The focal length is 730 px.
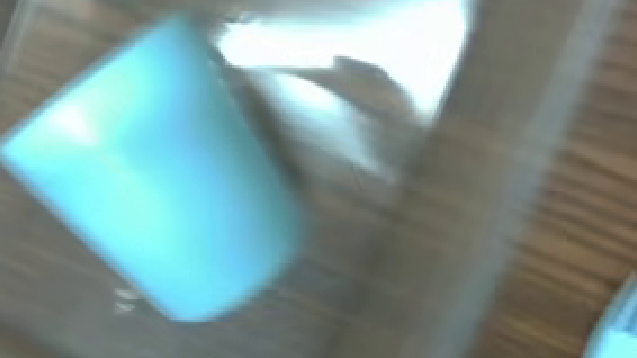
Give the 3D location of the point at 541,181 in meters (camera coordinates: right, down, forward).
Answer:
(0.077, 0.001, 0.276)

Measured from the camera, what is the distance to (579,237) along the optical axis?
27.7cm

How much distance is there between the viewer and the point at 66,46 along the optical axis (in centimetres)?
27.1

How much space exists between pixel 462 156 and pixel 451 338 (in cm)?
6.7

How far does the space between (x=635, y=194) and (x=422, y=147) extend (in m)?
0.075

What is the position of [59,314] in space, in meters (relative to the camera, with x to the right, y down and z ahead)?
(-0.104, 0.054, 0.281)

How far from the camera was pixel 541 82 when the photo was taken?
27.2 cm

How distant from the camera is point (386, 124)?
0.274m

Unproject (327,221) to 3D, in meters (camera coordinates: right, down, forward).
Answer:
(0.002, 0.016, 0.277)

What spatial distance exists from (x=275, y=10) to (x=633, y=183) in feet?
0.460

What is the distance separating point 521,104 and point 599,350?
0.091m

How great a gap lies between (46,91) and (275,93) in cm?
9.0

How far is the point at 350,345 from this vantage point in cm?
28.2

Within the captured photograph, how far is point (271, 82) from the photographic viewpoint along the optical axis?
0.892 feet

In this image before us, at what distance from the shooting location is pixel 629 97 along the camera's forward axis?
0.272 m

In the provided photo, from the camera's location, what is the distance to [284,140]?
0.274 metres

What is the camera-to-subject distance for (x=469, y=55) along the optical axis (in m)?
0.271

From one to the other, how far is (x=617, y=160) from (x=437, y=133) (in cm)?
6.2
